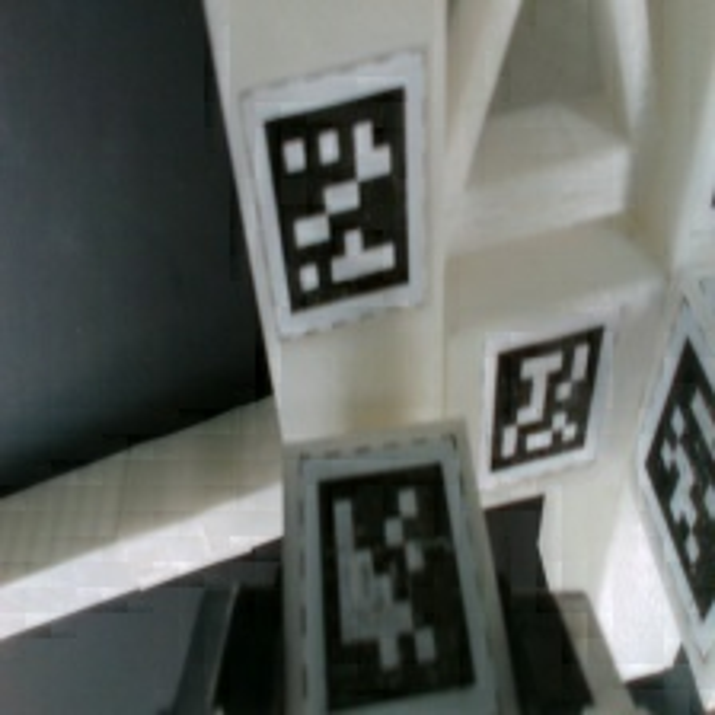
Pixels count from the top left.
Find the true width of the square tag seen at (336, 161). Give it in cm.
2.6 cm
